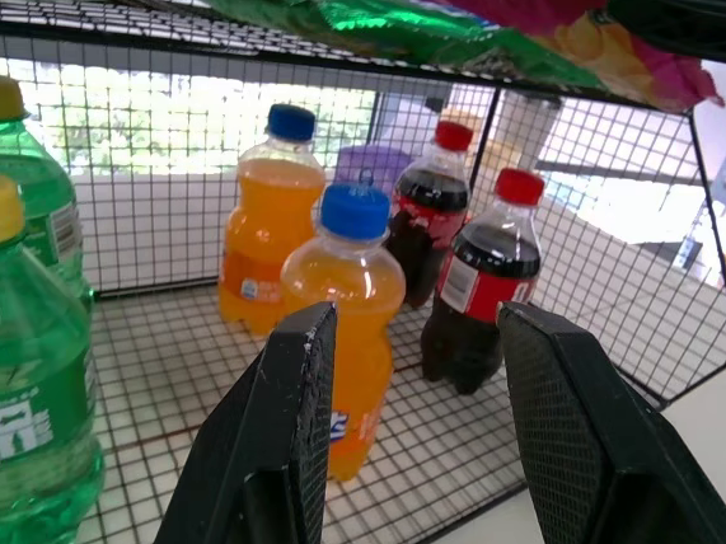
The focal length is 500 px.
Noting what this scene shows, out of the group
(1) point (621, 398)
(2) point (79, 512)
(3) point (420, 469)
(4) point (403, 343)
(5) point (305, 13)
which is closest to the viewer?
(1) point (621, 398)

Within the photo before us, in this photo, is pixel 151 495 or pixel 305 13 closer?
pixel 305 13

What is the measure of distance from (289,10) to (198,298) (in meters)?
0.27

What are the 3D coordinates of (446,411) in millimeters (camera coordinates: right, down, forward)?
(56, 93, 334)

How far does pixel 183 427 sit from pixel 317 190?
0.16 metres

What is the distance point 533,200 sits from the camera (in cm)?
30.5

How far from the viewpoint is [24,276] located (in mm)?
174

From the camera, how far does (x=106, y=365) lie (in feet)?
1.02

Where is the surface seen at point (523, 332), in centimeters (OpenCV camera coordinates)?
(2.9, 1.1, 9.0)

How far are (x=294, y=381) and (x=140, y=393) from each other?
266 mm

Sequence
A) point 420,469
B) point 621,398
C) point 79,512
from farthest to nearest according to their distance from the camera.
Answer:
point 420,469 → point 79,512 → point 621,398

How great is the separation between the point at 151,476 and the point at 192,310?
0.462ft

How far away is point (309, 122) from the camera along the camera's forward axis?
0.31m

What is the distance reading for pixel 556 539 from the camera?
0.07 m

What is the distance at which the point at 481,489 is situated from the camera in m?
0.28

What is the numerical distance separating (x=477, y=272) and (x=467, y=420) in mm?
100

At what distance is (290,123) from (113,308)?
0.608 ft

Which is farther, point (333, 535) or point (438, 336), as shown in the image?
point (438, 336)

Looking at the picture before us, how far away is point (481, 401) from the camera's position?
349mm

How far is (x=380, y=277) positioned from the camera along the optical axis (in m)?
0.23

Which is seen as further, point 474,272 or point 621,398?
point 474,272

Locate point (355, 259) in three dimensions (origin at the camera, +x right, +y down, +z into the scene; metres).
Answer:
(-0.003, -0.005, 0.225)

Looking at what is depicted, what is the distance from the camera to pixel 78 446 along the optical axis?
0.670 ft
